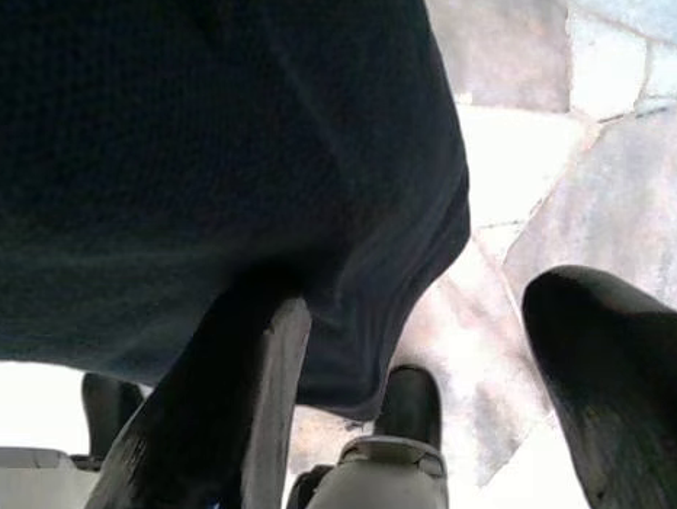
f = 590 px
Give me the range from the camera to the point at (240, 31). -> 6.8 cm
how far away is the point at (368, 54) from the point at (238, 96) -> 2.6 cm
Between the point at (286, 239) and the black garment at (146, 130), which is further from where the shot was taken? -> the point at (286, 239)
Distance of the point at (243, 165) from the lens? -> 7.4 cm
